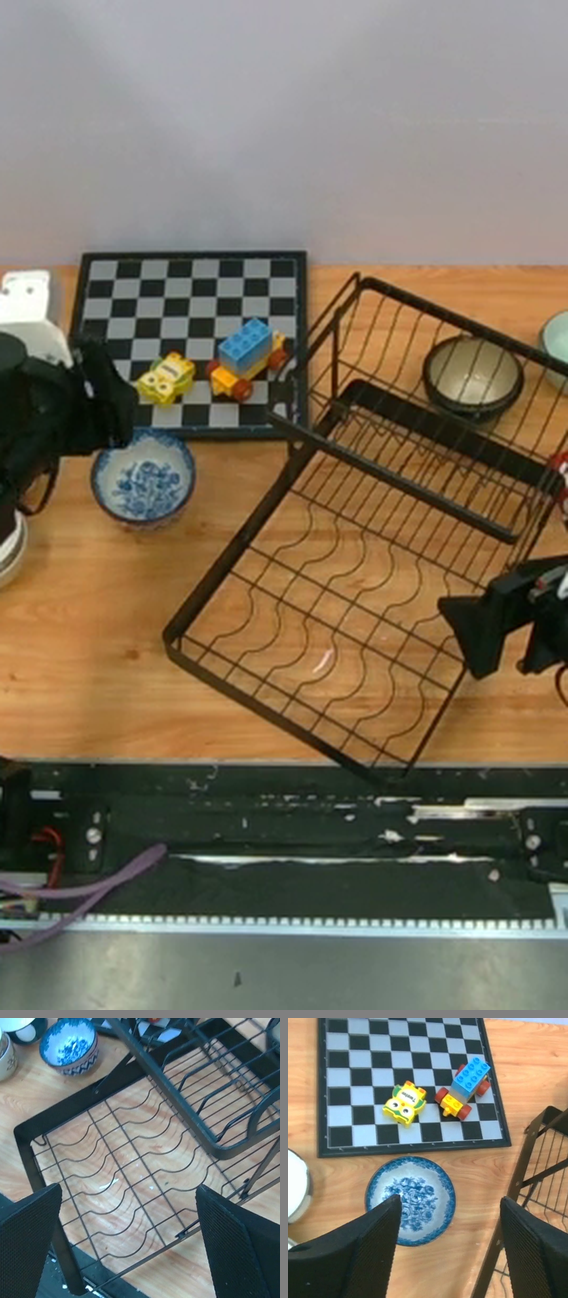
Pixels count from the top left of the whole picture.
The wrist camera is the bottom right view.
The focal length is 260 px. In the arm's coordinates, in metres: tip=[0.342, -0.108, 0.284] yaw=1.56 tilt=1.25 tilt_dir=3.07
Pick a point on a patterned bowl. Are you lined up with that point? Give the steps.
Patterned bowl: at (410, 1200)
Where the gripper would land if lowered vertically: (418, 1239)
Offset right in the image: about -0.012 m
Offset up in the image: about 0.060 m
Image right, in the arm's axes = (cos(yaw), sin(yaw)) = (cos(1.56), sin(1.56)) = (0.011, 1.000)
Image up, in the arm's axes = (-sin(yaw), cos(yaw)) = (-1.000, 0.011)
Move = offset right * image right + offset up * image up = -0.012 * (0.011, 1.000) + 0.060 * (-1.000, 0.011) = (-0.060, -0.011) m
Goal = tip + move = (0.342, -0.108) + (-0.060, -0.011) = (0.282, -0.119) m
Length of the move = sqrt((-0.060)^2 + (-0.011)^2) = 0.061 m
Lined up (within 0.02 m)? 0.061 >= 0.02, so no
